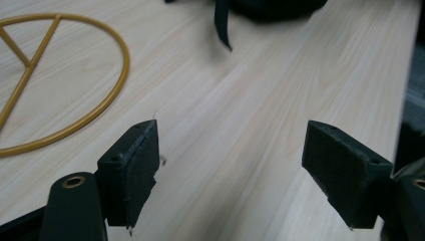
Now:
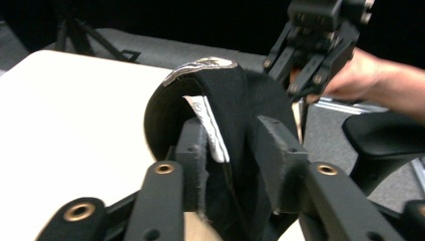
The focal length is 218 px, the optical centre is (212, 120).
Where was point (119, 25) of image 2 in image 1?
out of view
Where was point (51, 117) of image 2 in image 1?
out of view
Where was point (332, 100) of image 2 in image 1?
[422, 96]
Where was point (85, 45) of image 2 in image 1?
out of view
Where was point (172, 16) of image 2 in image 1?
out of view
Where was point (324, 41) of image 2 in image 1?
out of view
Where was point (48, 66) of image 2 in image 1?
out of view
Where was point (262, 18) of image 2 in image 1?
out of view
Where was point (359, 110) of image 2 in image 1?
out of view
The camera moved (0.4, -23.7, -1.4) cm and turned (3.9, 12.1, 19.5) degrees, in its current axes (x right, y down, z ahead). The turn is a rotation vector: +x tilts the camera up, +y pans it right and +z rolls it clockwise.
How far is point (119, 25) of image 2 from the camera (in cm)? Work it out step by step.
Match in image 1: out of view, so can't triangulate
Estimated depth ≈ 151.3 cm
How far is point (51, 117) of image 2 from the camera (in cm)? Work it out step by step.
Match in image 1: out of view, so can't triangulate
Estimated depth ≈ 37.7 cm
